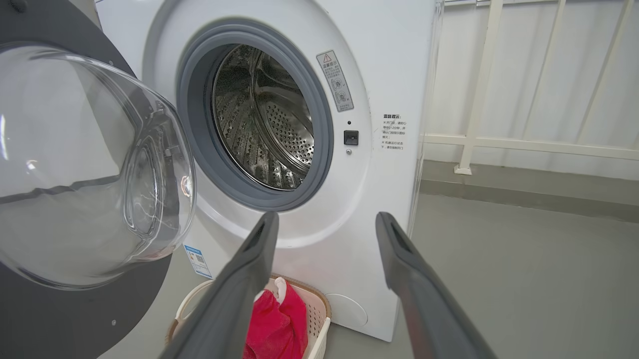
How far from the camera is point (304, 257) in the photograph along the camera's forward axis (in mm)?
501

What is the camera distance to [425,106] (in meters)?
0.301

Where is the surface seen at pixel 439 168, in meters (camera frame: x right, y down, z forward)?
(0.611, -0.152, 1.224)

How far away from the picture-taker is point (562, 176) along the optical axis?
1056 millimetres

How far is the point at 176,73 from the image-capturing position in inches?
17.71

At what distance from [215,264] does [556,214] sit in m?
1.254

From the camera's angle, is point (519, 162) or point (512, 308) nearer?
point (512, 308)

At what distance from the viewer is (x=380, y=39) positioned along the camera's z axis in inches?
11.08

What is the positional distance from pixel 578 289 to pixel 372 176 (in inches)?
28.66

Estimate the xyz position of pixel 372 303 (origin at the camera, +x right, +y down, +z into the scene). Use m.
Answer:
(0.108, 0.207, 0.483)

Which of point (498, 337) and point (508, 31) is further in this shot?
point (508, 31)

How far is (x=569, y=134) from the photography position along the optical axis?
988 mm

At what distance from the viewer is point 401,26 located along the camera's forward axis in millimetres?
268

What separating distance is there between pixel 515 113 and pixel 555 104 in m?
0.144

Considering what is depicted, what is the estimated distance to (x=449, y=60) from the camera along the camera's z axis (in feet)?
3.467

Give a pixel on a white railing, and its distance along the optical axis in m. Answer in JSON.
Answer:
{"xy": [524, 145], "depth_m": 1.024}

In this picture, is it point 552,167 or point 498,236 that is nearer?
point 498,236

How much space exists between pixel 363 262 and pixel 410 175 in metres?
0.185
